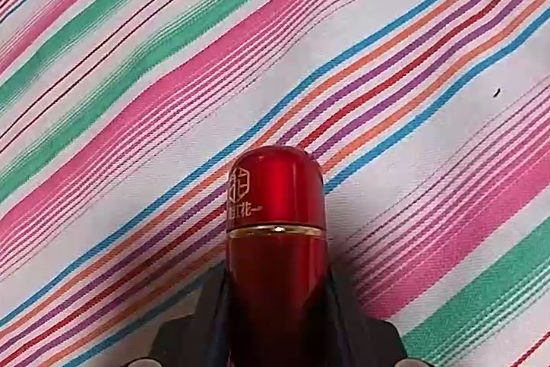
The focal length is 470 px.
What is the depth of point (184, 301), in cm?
13.7
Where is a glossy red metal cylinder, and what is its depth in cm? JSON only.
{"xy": [276, 188], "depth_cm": 11.4}
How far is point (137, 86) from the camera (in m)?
0.169
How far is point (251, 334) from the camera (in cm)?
10.4
